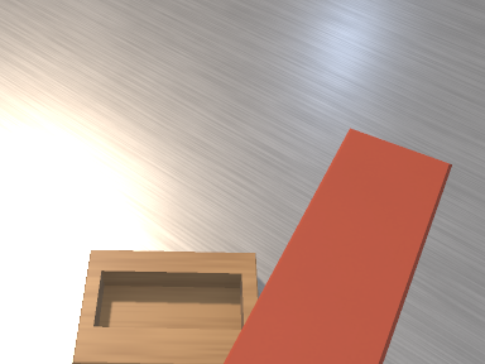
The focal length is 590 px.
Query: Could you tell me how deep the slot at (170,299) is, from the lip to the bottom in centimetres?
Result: 1.2
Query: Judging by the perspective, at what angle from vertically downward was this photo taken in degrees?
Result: 41
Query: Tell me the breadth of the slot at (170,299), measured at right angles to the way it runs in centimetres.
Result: 2.7
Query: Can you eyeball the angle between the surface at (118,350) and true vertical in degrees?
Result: 90
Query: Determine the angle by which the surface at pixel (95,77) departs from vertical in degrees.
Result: 90
